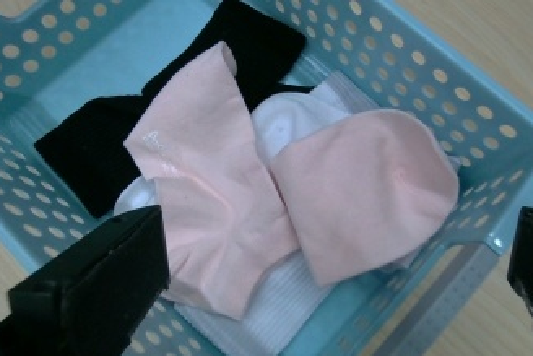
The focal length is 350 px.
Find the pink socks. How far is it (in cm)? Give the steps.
Location: (288, 187)
Edge pixels: (292, 219), (448, 158)
Span in the image = √((448 − 292)² + (219 − 158)²) = 168 px
True span ≈ 9.2 cm
Depth = focal length × true span / span in the image = 350 × 9.2 / 168 = 19.2 cm
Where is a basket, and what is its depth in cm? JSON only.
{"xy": [524, 138], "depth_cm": 17.5}
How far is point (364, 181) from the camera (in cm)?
19.8
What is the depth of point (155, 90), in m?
0.237
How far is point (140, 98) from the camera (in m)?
0.239
